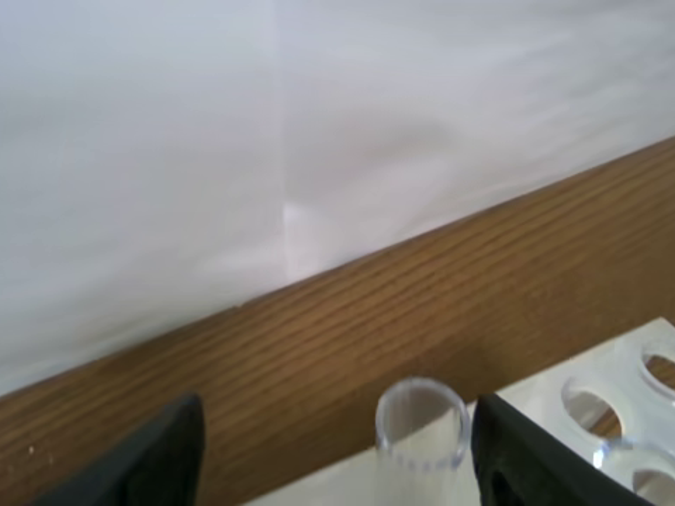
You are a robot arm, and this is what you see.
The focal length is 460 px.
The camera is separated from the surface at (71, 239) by 20 centimeters.
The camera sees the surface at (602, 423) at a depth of 12 centimeters.
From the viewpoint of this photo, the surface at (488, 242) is 31 centimeters away.
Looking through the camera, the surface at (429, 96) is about 25 centimeters away.
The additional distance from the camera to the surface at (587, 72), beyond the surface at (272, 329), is 5 centimeters.
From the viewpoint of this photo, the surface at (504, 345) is 25 centimeters away.
